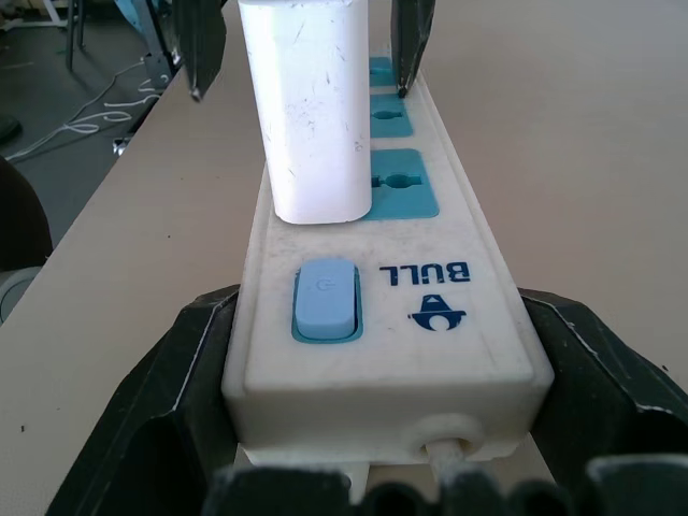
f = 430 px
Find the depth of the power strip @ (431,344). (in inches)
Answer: 2.8in
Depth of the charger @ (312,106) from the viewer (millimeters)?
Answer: 80mm
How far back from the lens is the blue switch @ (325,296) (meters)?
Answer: 0.076m
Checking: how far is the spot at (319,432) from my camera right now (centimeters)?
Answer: 7.4cm
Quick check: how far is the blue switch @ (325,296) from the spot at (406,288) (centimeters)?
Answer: 1.6cm
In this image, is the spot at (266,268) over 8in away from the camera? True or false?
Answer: False
